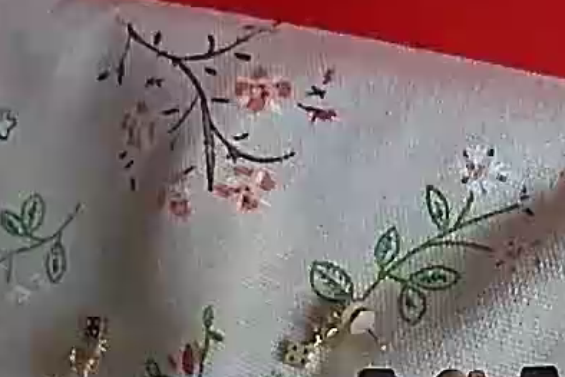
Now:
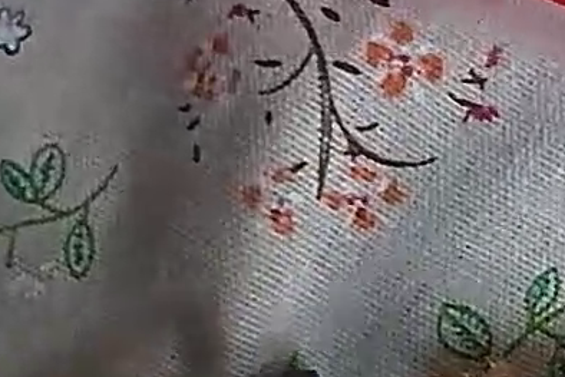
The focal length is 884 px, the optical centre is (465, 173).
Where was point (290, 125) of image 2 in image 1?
[184, 144]
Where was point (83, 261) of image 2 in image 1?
[59, 270]
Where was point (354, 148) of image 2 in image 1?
[233, 152]
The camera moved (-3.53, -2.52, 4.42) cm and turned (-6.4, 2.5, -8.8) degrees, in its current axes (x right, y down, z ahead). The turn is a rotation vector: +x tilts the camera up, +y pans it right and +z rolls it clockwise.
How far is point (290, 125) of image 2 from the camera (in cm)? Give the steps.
Match in image 1: (184, 144)
Lens distortion: too large to triangulate
Depth ≈ 12.7 cm
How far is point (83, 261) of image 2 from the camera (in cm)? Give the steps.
Match in image 1: (59, 270)
Lens distortion: too large to triangulate
Depth ≈ 12.3 cm
